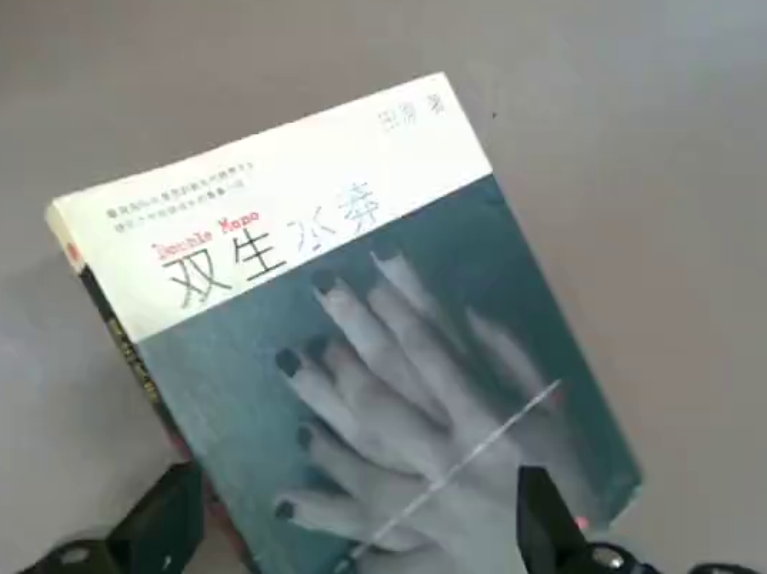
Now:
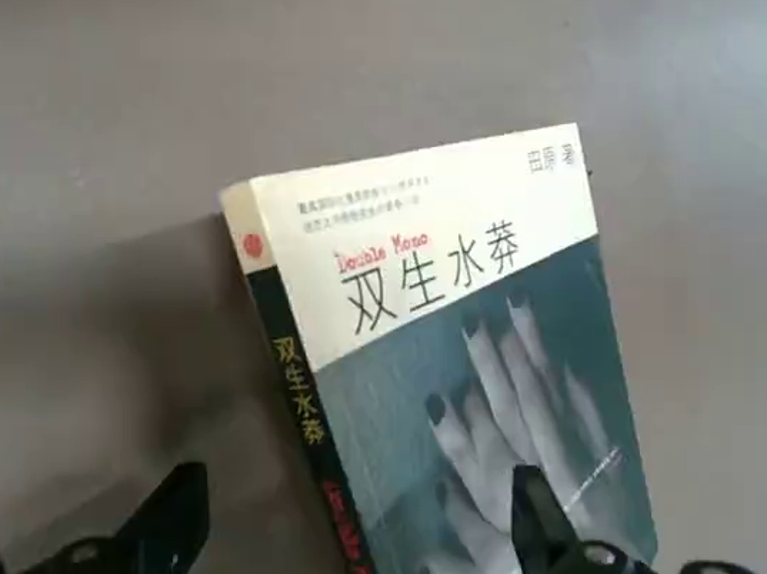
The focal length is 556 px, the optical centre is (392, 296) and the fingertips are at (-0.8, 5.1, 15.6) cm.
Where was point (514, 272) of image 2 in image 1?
[378, 227]
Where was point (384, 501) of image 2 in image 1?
[229, 446]
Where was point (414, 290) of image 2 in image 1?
[250, 262]
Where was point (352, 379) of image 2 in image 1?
[181, 345]
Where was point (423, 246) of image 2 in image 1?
[254, 222]
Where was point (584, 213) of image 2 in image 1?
[471, 155]
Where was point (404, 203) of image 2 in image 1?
[228, 189]
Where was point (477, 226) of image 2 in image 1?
[322, 193]
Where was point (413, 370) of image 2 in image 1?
[256, 331]
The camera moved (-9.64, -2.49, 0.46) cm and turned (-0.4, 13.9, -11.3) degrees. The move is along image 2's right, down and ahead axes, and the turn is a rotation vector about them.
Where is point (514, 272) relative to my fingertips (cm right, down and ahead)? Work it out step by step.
Match in image 1: (378, 227)
Lens distortion: small
Without the rotation = (378, 227) rotated by (0.4, -13.9, 11.3) degrees = (255, 206)
Shift in x = 255 - 514 = -259 px
Pixels from centre = 255 - 392 = -137 px
Depth = (focal length * move right - pixels from centre * move ahead) / shift = (556 * (-9.64) - (-137) * 0.46) / (-259) = (-5359.84 - (-63.02)) / (-259) = -5296.82 / (-259) = 20.5 cm
Right of the camera = (x - centre x) * depth / focal length = (514 - 392) * 20.5 / 556 = 4.5 cm
Down from the camera = (y - centre y) * depth / focal length = (272 - 296) * 20.5 / 556 = -0.9 cm
From the fingertips = (right, down, depth) - fingertips = (4.5, -0.9, 20.5) - (-0.8, 5.1, 15.6) = (5.3, -6.0, 4.9) cm
Would closing now pinch that exact spot? no
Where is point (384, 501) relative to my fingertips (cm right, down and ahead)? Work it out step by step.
Match in image 1: (229, 446)
Lens distortion: small
Without the rotation = (229, 446) rotated by (0.4, -13.9, 11.3) degrees = (39, 406)
Shift in x = 39 - 384 = -345 px
Pixels from centre = 39 - 392 = -353 px
Depth = (focal length * move right - pixels from centre * move ahead) / shift = (556 * (-9.64) - (-353) * 0.46) / (-345) = (-5359.84 - (-162.38)) / (-345) = -5197.46 / (-345) = 15.1 cm
Right of the camera = (x - centre x) * depth / focal length = (384 - 392) * 15.1 / 556 = -0.2 cm
Down from the camera = (y - centre y) * depth / focal length = (501 - 296) * 15.1 / 556 = 5.6 cm
From the fingertips = (right, down, depth) - fingertips = (-0.2, 5.6, 15.1) - (-0.8, 5.1, 15.6) = (0.6, 0.5, -0.5) cm
Would closing now pinch that exact spot? yes
